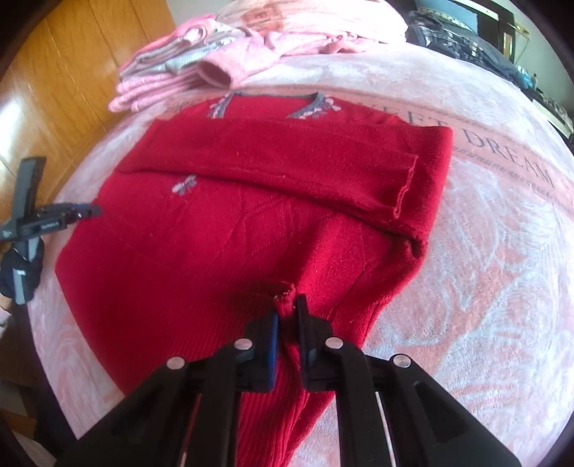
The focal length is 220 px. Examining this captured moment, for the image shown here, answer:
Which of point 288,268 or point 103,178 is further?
point 103,178

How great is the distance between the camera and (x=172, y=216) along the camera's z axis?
0.198 metres

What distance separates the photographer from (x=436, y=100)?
0.251 m

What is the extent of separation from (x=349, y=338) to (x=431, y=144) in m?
0.190

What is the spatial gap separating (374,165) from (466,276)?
12.2 centimetres

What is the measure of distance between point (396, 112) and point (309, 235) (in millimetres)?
232

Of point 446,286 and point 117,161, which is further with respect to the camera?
point 117,161

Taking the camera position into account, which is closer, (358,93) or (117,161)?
(358,93)

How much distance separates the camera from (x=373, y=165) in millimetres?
176

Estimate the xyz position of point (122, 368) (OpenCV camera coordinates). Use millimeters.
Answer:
(-140, 105, 126)

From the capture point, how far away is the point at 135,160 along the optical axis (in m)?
0.276

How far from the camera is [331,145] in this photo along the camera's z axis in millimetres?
199

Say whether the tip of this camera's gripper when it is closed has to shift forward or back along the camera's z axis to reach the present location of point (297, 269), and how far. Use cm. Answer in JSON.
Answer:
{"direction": "forward", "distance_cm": 2.0}

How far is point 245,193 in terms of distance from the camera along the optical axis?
0.193m

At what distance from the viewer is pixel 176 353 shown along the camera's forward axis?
0.130 meters

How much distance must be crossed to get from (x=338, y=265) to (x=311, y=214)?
47mm

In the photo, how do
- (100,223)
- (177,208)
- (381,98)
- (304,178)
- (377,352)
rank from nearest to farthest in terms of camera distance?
(377,352) < (304,178) < (177,208) < (100,223) < (381,98)

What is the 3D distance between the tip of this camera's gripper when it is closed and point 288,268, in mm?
30

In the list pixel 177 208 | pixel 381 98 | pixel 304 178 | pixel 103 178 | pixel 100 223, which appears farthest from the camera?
pixel 103 178

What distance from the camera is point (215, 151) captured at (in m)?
0.220

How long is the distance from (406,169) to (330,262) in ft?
0.352

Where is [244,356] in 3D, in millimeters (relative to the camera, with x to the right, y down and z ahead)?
(-16, 41, 73)

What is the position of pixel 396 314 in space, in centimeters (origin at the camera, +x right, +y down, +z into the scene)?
(7.0, 4.4, 12.3)

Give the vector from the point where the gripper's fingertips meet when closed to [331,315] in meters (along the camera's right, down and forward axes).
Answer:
(0.027, 0.008, 0.003)

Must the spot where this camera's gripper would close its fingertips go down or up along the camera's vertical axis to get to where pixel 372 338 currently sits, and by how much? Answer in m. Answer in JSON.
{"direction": "down", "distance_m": 0.021}

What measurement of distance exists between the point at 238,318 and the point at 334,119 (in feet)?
0.771

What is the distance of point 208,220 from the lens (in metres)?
0.186
